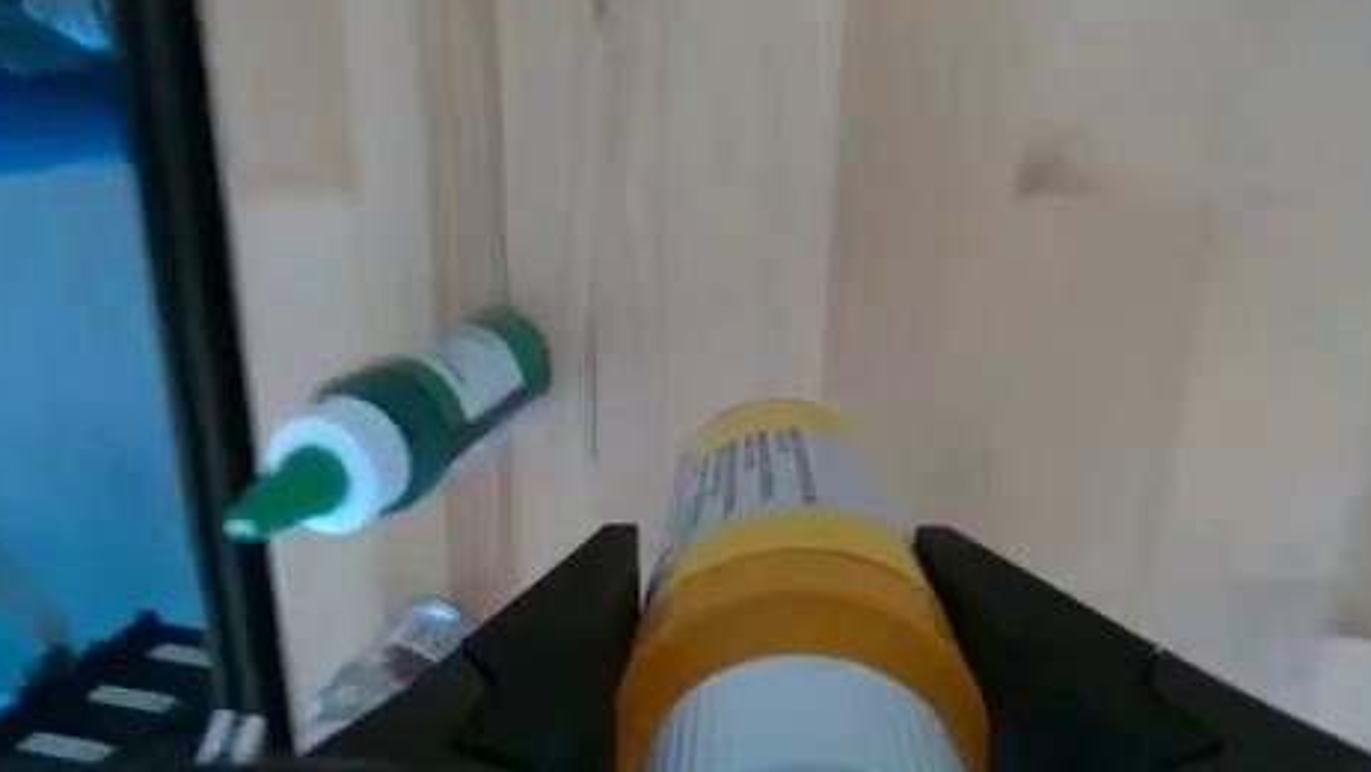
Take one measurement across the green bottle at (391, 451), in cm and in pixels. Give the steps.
Real span ≈ 3.3 cm
Endpoints: (356, 372), (415, 502)
Apparent span = sqrt((415 - 356)^2 + (502 - 372)^2) = 143 px
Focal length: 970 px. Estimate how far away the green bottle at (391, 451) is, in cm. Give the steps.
Depth = focal length * real span / apparent span = 970 * 3.3 / 143 = 22.4 cm
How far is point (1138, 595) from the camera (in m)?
0.271
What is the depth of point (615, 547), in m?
0.098
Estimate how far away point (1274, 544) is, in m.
0.258
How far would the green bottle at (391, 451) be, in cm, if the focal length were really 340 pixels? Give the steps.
Depth = focal length * real span / apparent span = 340 * 3.3 / 143 = 7.8 cm
